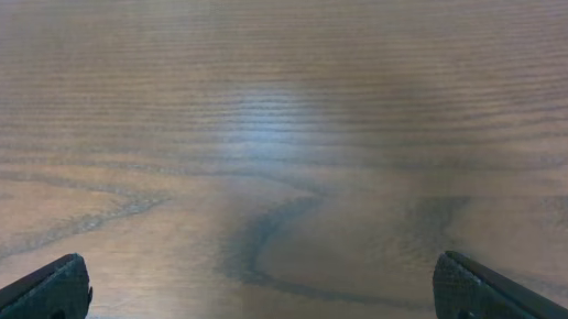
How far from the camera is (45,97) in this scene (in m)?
0.211

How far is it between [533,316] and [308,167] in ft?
0.449

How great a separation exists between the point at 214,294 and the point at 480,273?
12.1 centimetres

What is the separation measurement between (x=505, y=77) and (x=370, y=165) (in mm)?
109

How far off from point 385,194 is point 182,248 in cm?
10.9

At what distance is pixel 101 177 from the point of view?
0.191m

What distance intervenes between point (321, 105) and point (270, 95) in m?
0.032

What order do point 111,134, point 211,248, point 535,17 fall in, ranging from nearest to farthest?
point 211,248
point 111,134
point 535,17

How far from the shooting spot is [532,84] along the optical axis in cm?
22.8

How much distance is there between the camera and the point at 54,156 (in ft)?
0.638

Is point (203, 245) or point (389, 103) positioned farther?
point (389, 103)

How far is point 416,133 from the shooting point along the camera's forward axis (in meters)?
0.210

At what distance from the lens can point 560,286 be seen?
178 mm

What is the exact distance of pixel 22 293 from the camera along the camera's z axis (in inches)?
2.67

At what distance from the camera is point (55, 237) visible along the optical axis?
0.577 ft

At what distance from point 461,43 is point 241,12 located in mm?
148

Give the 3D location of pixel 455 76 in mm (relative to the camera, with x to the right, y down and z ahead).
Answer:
(106, -52, 229)

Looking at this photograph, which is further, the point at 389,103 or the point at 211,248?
the point at 389,103

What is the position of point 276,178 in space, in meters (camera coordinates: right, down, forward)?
(-0.004, 0.010, 0.195)

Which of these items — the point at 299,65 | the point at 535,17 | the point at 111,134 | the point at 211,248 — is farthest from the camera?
the point at 535,17

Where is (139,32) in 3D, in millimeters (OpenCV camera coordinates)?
(-100, -88, 236)

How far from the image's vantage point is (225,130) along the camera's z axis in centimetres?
20.6

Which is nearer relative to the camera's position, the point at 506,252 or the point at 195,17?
the point at 506,252
